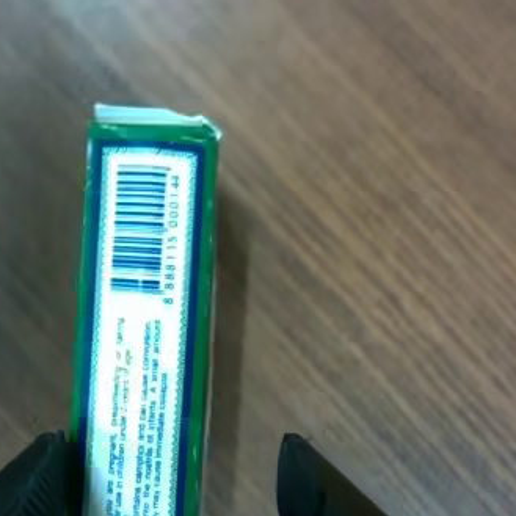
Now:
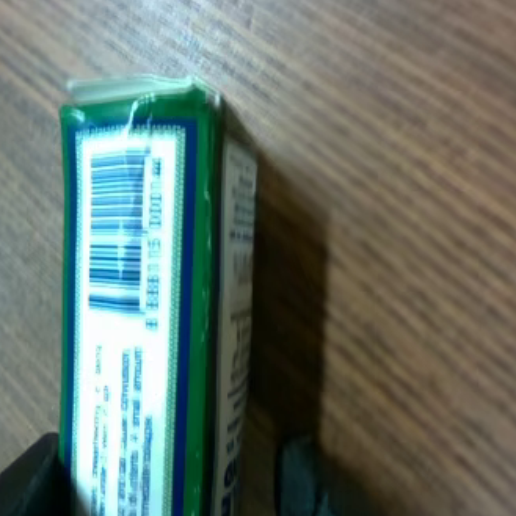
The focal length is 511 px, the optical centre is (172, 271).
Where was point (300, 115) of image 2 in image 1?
[490, 275]
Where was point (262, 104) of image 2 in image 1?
[462, 259]
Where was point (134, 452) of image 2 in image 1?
moved
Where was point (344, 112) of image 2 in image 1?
out of view
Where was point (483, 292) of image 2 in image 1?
out of view
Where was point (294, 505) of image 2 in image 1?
on the gripper
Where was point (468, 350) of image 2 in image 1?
out of view
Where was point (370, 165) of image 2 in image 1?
out of view
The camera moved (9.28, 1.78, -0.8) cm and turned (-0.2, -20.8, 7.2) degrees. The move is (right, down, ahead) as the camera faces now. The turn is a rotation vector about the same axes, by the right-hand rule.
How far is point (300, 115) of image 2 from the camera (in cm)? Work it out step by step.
Match in image 1: (490, 275)
Lens distortion: small
Corrected for the turn = (490, 275) rotated by (0.2, 20.8, -7.2) degrees = (839, 204)
Shift in x = 839 - 300 = 539 px
Pixels from centre = 839 - 172 = 667 px
Depth = (focal length * move right - pixels from centre * move ahead) / shift = (511 * 9.28 - 667 * (-0.8)) / 539 = (4742.08 - (-533.6)) / 539 = 5275.68 / 539 = 9.8 cm
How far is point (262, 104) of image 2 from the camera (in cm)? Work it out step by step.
Match in image 1: (462, 259)
Lens distortion: small
Corrected for the turn = (462, 259) rotated by (0.2, 20.8, -7.2) degrees = (782, 189)
Shift in x = 782 - 262 = 520 px
Pixels from centre = 782 - 172 = 610 px
Depth = (focal length * move right - pixels from centre * move ahead) / shift = (511 * 9.28 - 610 * (-0.8)) / 520 = (4742.08 - (-488)) / 520 = 5230.08 / 520 = 10.1 cm
